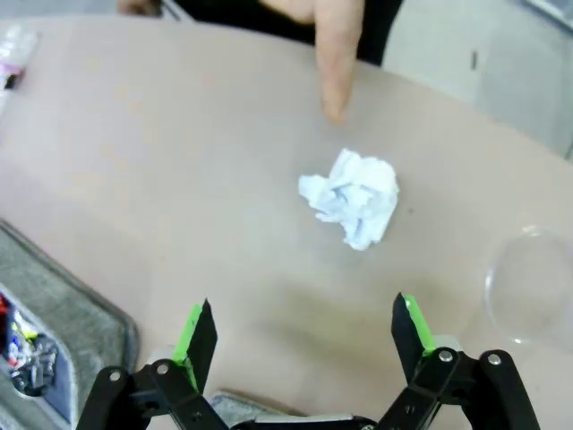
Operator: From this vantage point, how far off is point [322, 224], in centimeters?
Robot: 23.0 cm, roughly.
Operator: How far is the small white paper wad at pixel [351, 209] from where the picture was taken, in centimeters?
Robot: Roughly 19.7 cm.
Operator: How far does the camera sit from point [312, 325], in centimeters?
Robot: The camera is 22.9 cm from point [312, 325].
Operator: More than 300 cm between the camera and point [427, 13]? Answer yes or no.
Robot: No.
